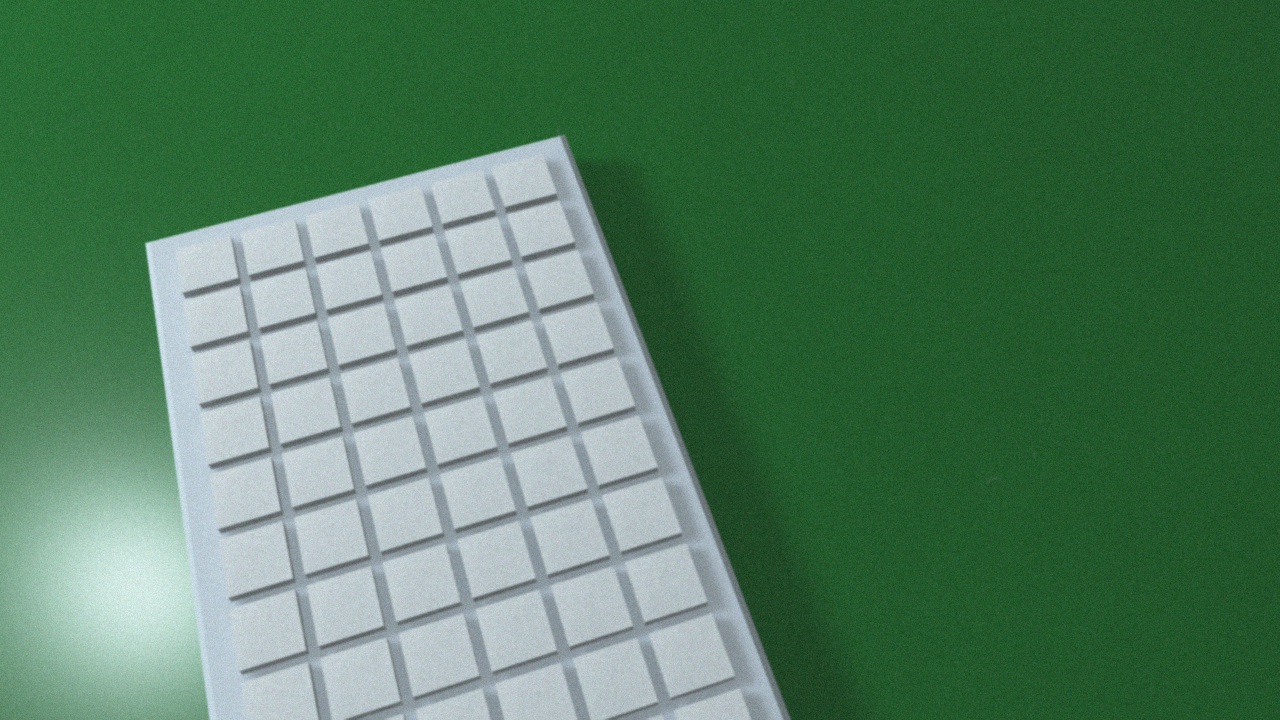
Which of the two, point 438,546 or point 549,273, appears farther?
point 549,273

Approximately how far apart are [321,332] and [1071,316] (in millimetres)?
217

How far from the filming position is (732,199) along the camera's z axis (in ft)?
1.210

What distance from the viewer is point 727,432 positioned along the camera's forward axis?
12.87 inches

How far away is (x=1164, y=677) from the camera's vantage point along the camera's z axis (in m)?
0.290

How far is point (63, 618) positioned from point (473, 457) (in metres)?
0.113

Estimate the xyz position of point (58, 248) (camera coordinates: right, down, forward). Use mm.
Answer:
(-180, -35, 364)

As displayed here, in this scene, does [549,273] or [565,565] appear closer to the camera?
[565,565]

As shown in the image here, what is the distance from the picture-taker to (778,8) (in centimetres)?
41.2

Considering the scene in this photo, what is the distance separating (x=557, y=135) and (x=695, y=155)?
0.046m

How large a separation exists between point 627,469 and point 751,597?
4.6 cm

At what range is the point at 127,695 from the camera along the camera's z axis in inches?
11.52

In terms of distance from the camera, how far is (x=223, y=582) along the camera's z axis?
0.292 meters

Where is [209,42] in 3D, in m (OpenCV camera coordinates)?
(-0.150, -0.110, 0.408)

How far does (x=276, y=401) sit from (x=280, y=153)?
0.105 metres

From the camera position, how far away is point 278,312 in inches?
12.98

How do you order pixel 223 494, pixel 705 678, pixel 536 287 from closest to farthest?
pixel 705 678 < pixel 223 494 < pixel 536 287

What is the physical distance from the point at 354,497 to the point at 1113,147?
0.259 metres

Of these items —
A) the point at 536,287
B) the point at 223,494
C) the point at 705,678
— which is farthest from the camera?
the point at 536,287

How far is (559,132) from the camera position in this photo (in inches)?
15.13

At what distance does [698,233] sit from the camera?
362 millimetres

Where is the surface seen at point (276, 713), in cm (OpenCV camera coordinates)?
(-8.4, 8.2, 27.3)
